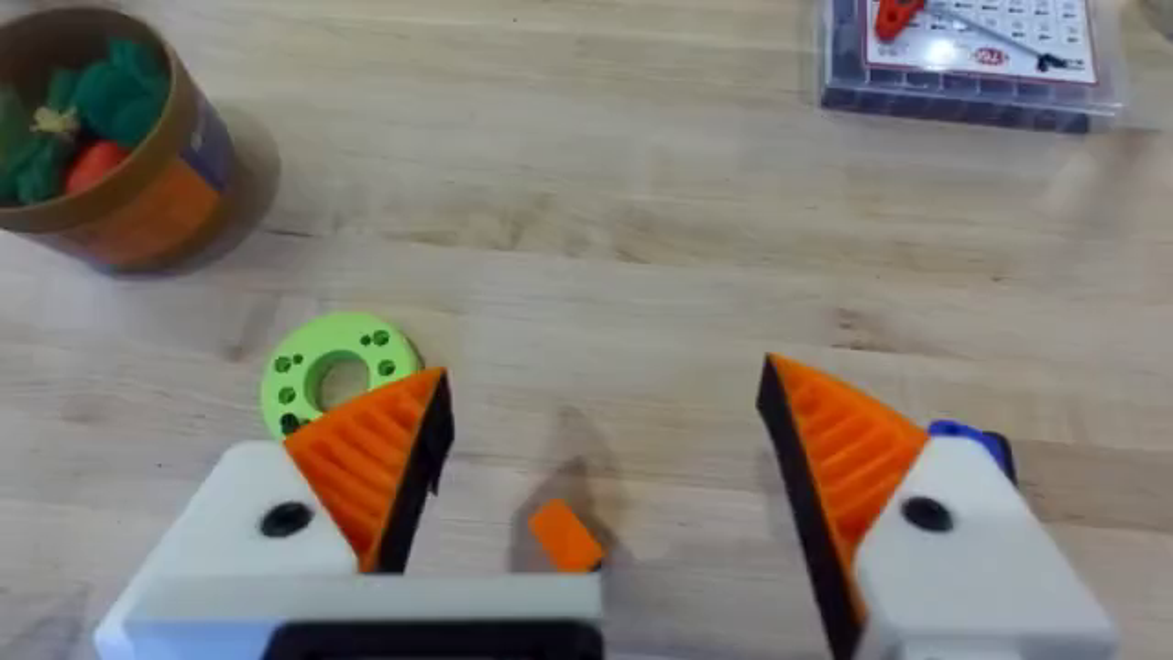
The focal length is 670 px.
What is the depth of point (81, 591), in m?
0.368
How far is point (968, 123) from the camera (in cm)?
46.1
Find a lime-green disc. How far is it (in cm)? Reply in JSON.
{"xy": [330, 373], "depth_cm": 40.3}
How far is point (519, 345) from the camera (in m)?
0.413
